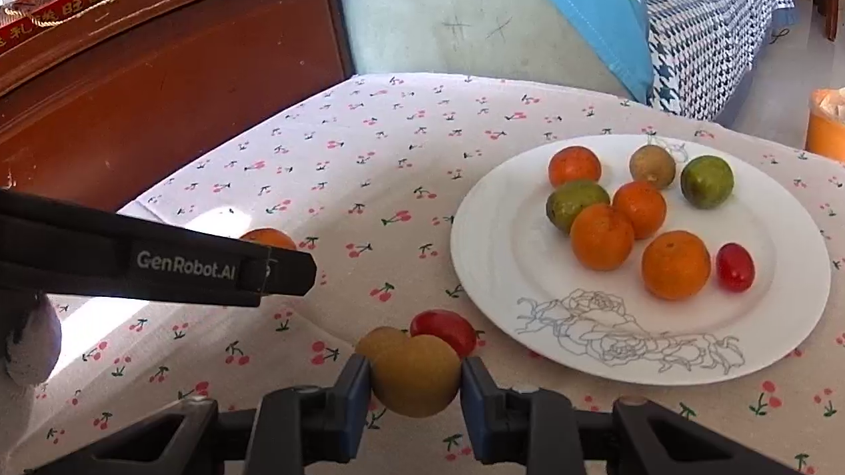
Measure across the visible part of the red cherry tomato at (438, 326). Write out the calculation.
Physical size ≈ 2.9 cm
Edge pixels: (415, 316), (476, 343)
Size in pixels = √((476 - 415)² + (343 - 316)²) = 67 px
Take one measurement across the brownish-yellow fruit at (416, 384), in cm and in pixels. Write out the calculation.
Physical size ≈ 2.2 cm
Edge pixels: (416, 336), (416, 417)
Size in pixels = 417 - 336 = 81 px
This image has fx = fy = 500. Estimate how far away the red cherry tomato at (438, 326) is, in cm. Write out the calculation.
Depth = focal length × physical size / size in pixels = 500 × 2.9 / 67 = 21.6 cm
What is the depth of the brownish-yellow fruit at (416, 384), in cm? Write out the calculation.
Depth = focal length × physical size / size in pixels = 500 × 2.2 / 81 = 13.6 cm
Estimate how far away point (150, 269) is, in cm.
10.5
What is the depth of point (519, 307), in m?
0.213
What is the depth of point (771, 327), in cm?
17.2
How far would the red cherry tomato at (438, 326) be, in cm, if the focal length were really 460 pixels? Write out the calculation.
Depth = focal length × physical size / size in pixels = 460 × 2.9 / 67 = 19.9 cm
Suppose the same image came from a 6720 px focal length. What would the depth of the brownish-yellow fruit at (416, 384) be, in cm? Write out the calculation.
Depth = focal length × physical size / size in pixels = 6720 × 2.2 / 81 = 182.5 cm
